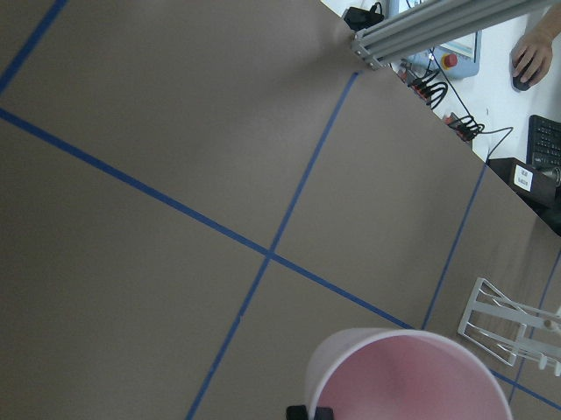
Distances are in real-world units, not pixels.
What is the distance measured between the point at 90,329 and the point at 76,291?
50 millimetres

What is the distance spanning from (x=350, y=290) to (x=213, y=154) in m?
0.335

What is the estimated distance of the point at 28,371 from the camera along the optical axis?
0.463 metres

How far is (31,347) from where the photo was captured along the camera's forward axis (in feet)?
1.523

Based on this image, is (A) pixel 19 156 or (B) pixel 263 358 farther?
(B) pixel 263 358

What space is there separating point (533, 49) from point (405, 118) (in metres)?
0.607

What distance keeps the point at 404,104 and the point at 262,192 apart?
0.341 meters

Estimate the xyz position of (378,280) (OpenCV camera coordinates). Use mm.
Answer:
(176, 124, 740)

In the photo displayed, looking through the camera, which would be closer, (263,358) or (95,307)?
(95,307)

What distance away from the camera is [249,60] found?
23.25 inches

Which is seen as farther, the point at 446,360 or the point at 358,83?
the point at 358,83

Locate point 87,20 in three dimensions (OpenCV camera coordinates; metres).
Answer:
(-0.229, -0.228, 0.481)

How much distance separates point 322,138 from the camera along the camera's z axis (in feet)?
2.174

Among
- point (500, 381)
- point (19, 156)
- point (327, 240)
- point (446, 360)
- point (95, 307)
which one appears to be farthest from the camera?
point (500, 381)

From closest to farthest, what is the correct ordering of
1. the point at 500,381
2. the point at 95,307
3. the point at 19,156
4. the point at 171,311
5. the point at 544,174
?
the point at 19,156
the point at 95,307
the point at 171,311
the point at 500,381
the point at 544,174

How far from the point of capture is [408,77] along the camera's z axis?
87.1 centimetres

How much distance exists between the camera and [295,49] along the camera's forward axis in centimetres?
63.0

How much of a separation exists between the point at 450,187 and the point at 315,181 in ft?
1.108

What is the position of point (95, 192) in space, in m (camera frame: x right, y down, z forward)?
(-0.224, -0.025, 0.493)

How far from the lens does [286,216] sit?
2.081ft

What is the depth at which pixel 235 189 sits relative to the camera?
23.12 inches

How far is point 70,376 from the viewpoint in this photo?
0.485 metres

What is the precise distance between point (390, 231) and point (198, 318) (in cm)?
38.3
